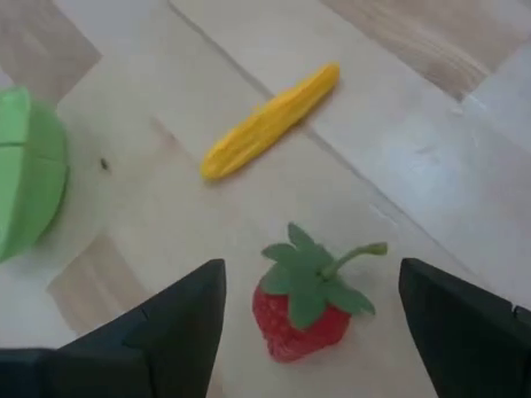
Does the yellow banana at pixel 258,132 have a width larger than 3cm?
No.

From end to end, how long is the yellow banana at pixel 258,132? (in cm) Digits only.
7

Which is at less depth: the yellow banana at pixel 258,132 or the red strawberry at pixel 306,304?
red strawberry

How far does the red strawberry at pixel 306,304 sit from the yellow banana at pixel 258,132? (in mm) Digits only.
73

